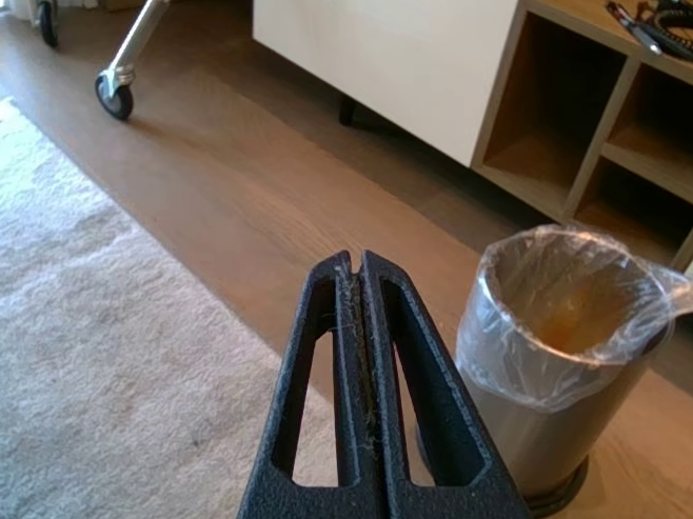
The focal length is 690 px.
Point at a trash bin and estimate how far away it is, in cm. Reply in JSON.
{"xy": [574, 308], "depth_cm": 82.8}
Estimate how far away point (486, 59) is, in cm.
107.7
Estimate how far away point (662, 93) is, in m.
0.987
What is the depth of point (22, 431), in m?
0.929
